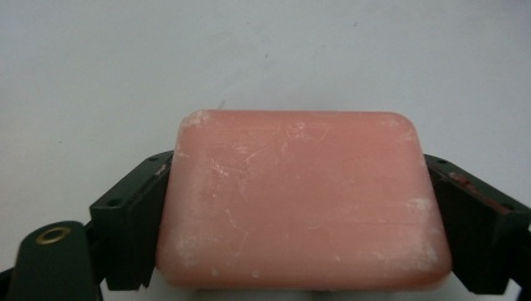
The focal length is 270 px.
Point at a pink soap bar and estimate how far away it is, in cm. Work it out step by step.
Location: (301, 210)
Endpoints: (167, 199), (435, 201)
Apparent span = √((435 - 167)² + (201 - 199)²) = 268 px
Physical span ≈ 7.1 cm
Distance from the camera = focal length · physical span / apparent span = 270 · 7.1 / 268 = 7.2 cm
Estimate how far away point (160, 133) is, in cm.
11.5
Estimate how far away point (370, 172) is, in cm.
7.4
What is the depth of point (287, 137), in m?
0.078
